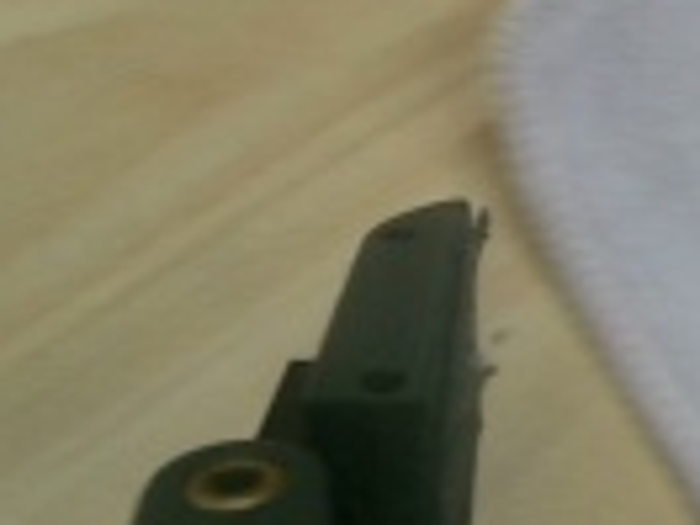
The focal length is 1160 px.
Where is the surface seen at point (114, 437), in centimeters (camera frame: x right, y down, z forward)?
(-2.6, 2.0, 13.8)

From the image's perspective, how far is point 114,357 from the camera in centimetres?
14.3

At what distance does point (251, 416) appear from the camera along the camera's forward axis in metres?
0.142

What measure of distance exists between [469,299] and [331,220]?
67 mm

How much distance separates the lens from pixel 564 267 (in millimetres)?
157

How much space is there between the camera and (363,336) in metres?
0.083

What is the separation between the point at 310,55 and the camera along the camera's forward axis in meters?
0.172

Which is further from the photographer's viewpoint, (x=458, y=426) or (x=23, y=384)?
(x=23, y=384)

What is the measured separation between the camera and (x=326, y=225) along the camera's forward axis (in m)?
0.157

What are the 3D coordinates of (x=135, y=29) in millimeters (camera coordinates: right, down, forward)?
(-30, -34, 171)

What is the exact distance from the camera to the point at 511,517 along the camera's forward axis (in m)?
0.138

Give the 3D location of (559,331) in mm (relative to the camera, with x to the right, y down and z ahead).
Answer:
(28, 9, 152)

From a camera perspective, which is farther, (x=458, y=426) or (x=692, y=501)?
(x=692, y=501)

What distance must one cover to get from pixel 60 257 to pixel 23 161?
0.051 ft

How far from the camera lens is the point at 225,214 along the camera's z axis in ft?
0.511

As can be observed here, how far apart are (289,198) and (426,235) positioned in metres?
0.063

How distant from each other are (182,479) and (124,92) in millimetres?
100

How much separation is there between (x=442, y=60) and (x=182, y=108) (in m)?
0.040

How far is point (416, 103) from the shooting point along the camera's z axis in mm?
170

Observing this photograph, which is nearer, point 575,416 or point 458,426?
point 458,426
